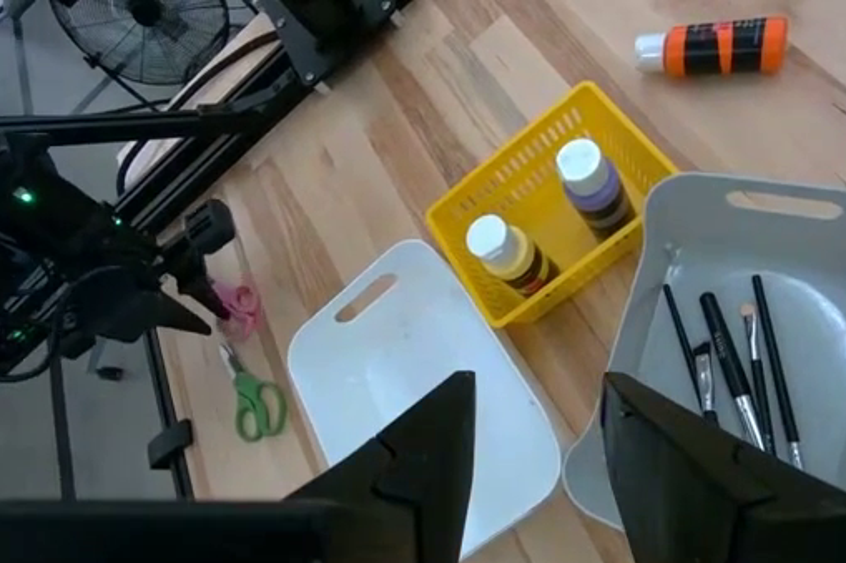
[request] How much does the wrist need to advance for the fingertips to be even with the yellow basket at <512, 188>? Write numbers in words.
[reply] thirty-three centimetres
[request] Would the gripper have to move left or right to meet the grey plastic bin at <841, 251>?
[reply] right
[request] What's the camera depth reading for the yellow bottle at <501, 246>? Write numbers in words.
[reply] thirty-two centimetres
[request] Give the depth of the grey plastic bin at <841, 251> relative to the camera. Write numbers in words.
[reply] thirty-one centimetres
